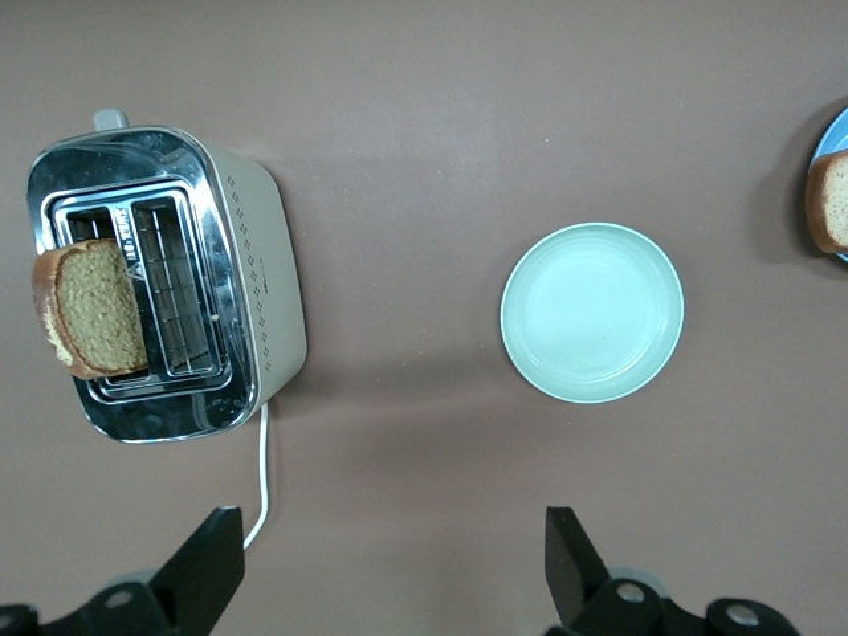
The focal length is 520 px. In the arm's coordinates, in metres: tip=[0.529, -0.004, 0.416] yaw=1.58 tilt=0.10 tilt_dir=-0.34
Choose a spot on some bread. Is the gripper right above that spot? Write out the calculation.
Bread: at (84, 294)
Going straight down, the gripper lands at: (432, 309)
Gap right in the picture ≈ -0.254 m
Gap up in the picture ≈ 0.047 m
Picture right, in the arm's axes = (cos(yaw), sin(yaw)) = (cos(1.58), sin(1.58)) = (-0.009, 1.000)
Picture up, in the arm's axes = (-sin(yaw), cos(yaw)) = (-1.000, -0.009)
Move = gap right × picture right + gap up × picture up = -0.254 × (-0.009, 1.000) + 0.047 × (-1.000, -0.009) = (-0.045, -0.254) m
New position = tip + move = (0.529, -0.004) + (-0.045, -0.254) = (0.484, -0.258) m
Length of the move = √((-0.045)² + (-0.254)²) = 0.258 m
Lined up (within 0.02 m)? 0.258 ≥ 0.02, so no
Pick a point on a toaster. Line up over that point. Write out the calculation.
Toaster: at (192, 212)
Going straight down, the gripper lands at: (432, 309)
Gap right in the picture ≈ -0.178 m
Gap up in the picture ≈ 0.107 m
Picture right, in the arm's axes = (cos(yaw), sin(yaw)) = (cos(1.58), sin(1.58)) = (-0.009, 1.000)
Picture up, in the arm's axes = (-sin(yaw), cos(yaw)) = (-1.000, -0.009)
Move = gap right × picture right + gap up × picture up = -0.178 × (-0.009, 1.000) + 0.107 × (-1.000, -0.009) = (-0.105, -0.179) m
New position = tip + move = (0.529, -0.004) + (-0.105, -0.179) = (0.424, -0.183) m
Length of the move = √((-0.105)² + (-0.179)²) = 0.208 m
Lined up to begin with (within 0.02 m)? 0.208 ≥ 0.02, so no
